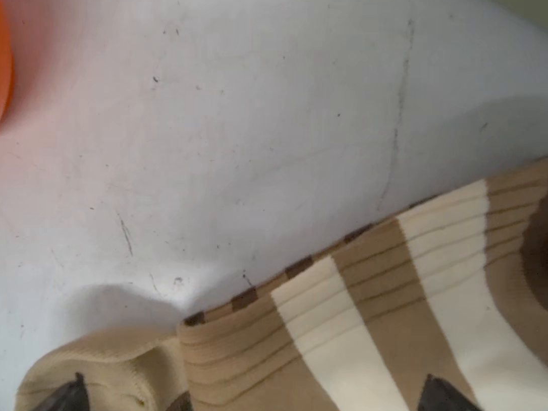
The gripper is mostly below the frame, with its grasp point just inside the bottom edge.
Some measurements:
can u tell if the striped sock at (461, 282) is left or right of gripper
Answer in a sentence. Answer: From the hand's current position, the striped sock at (461, 282) is to the right.
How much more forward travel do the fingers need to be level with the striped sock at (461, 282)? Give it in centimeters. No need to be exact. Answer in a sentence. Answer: To be level with the striped sock at (461, 282), the gripper must still advance 3 centimeters.
